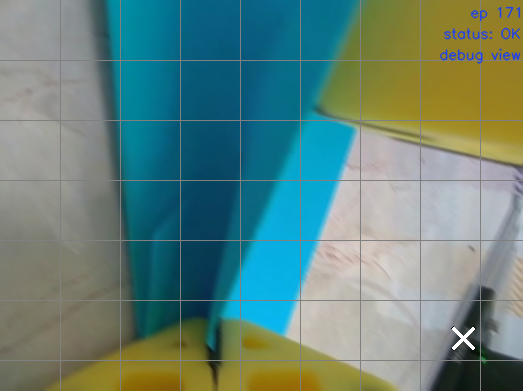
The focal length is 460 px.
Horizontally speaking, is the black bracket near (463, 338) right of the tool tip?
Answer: yes
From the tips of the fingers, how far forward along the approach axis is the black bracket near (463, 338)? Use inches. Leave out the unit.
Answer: 7
